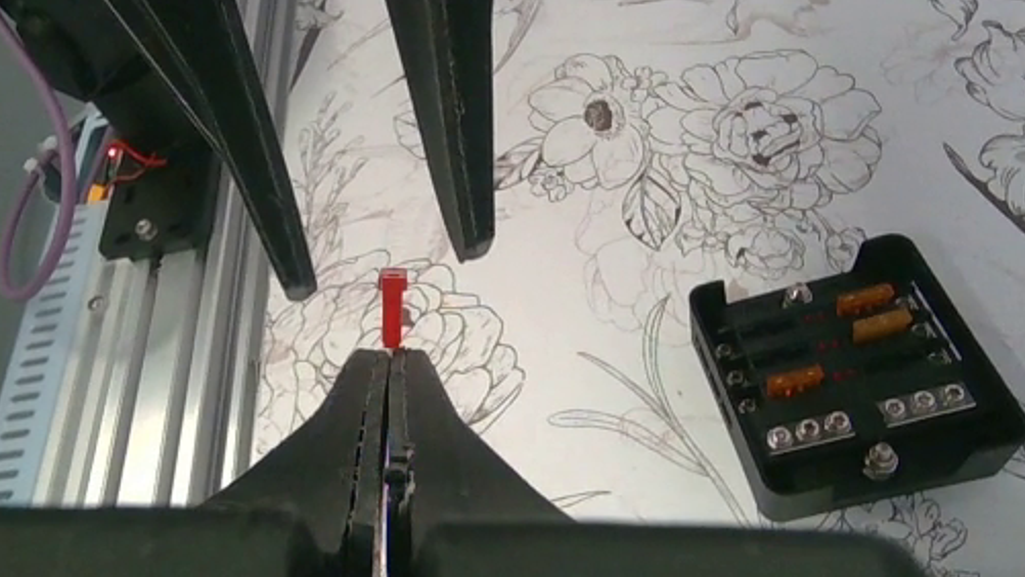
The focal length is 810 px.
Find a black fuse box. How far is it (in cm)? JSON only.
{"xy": [856, 387], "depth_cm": 28.7}
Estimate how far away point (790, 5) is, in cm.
43.2
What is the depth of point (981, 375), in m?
0.27
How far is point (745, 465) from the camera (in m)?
0.30
